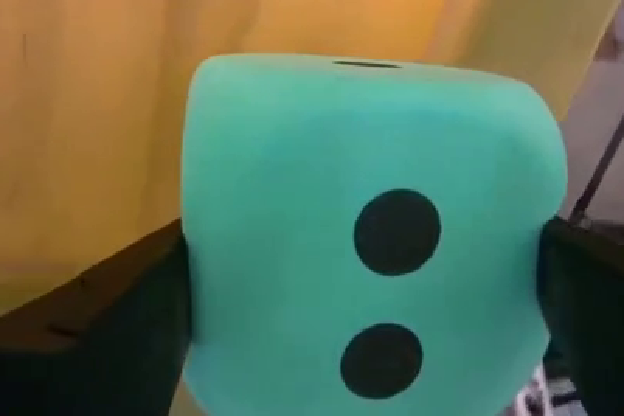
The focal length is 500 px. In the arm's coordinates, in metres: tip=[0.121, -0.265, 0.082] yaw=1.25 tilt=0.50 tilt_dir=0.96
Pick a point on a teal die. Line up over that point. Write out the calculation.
Teal die: pixel (365, 233)
Going straight down, the gripper lands at: (370, 231)
Error right in the image ≈ -0.010 m
Error up in the image ≈ 0.011 m
Image right, in the arm's axes = (cos(yaw), sin(yaw)) = (cos(1.25), sin(1.25)) = (0.315, 0.949)
Image up, in the arm's axes = (-sin(yaw), cos(yaw)) = (-0.949, 0.315)
Move = error right × image right + error up × image up = -0.010 × (0.315, 0.949) + 0.011 × (-0.949, 0.315) = (-0.014, -0.006) m
Target = tip + move = (0.121, -0.265) + (-0.014, -0.006) = (0.107, -0.271) m
Distance to move = √((-0.014)² + (-0.006)²) = 0.015 m
Lined up to begin with (within 0.02 m)? 0.015 < 0.02, so yes
